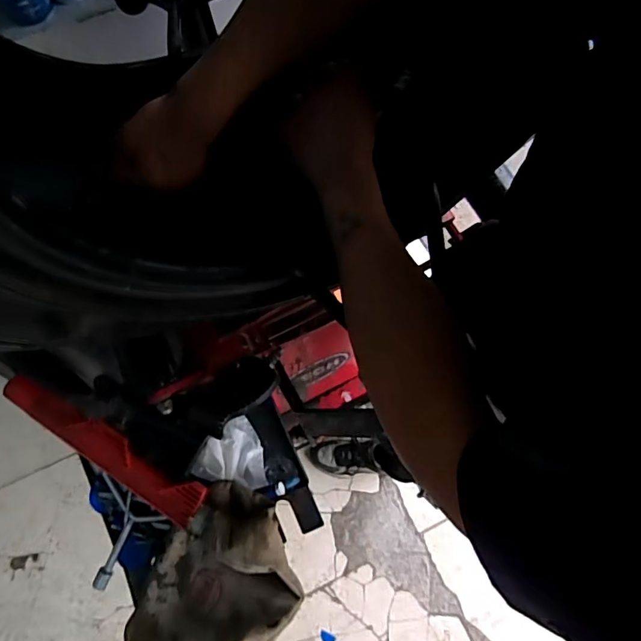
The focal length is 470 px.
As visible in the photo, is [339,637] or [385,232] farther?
[339,637]

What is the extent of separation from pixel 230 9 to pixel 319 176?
295mm

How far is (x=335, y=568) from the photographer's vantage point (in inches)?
53.45

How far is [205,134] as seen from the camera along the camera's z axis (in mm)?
369

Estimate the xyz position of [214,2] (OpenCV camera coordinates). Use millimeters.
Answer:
(-128, -380, 515)

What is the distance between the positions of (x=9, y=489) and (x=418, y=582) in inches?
45.79

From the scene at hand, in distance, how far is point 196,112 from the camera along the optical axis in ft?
1.166

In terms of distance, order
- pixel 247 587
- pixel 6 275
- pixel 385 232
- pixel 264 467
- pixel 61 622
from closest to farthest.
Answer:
pixel 6 275, pixel 385 232, pixel 247 587, pixel 264 467, pixel 61 622

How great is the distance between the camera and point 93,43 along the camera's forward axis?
621mm

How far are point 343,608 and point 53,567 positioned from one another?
796mm

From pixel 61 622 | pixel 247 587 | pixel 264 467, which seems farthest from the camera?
pixel 61 622

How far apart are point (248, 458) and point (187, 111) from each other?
392 millimetres

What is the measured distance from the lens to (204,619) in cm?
50.5

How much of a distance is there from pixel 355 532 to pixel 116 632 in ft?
2.265

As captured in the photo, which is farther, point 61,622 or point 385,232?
point 61,622

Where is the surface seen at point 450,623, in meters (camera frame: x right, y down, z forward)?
(0.327, 0.797, 1.375)

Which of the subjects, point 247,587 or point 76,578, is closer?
point 247,587

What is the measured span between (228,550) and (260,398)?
15.2 cm

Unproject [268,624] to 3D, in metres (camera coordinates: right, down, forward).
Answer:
(-0.056, 0.295, 0.482)

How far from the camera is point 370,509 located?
1415 mm

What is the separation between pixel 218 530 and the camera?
46.5 centimetres

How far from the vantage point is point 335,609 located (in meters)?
1.346

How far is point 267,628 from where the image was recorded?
481mm
